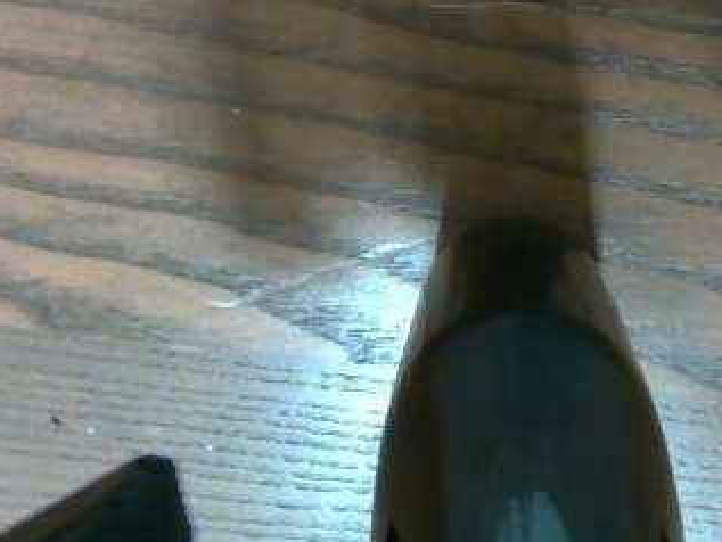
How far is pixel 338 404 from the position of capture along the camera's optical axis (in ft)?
0.513

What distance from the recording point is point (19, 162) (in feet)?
0.502

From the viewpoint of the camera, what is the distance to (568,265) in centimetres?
12.3

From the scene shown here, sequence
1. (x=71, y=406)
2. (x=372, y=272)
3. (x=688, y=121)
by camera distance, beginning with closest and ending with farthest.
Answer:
1. (x=688, y=121)
2. (x=372, y=272)
3. (x=71, y=406)

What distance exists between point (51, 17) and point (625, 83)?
104 millimetres

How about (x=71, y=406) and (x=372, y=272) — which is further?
(x=71, y=406)

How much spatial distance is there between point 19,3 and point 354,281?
0.255ft

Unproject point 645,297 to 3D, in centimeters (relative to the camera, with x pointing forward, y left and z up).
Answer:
(13.7, -5.5, -0.5)

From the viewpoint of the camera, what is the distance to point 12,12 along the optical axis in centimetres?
14.4

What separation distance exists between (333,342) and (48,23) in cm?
7.8

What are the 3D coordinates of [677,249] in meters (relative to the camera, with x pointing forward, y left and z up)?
(0.133, -0.060, 0.004)

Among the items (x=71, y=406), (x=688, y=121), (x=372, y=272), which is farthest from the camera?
(x=71, y=406)

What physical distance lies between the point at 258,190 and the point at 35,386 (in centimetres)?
6.4

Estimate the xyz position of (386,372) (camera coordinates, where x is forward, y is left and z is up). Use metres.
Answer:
(0.152, -0.006, -0.020)

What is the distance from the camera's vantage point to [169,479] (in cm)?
10.2

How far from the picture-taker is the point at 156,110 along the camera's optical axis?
0.474ft

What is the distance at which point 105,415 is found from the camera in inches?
6.56

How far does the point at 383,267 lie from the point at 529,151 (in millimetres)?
36

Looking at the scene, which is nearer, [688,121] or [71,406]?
[688,121]

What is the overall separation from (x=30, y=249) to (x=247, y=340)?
4.5cm

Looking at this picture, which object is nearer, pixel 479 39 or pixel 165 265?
pixel 479 39

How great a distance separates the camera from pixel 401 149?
0.138 metres

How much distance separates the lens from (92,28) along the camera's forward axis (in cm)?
14.2
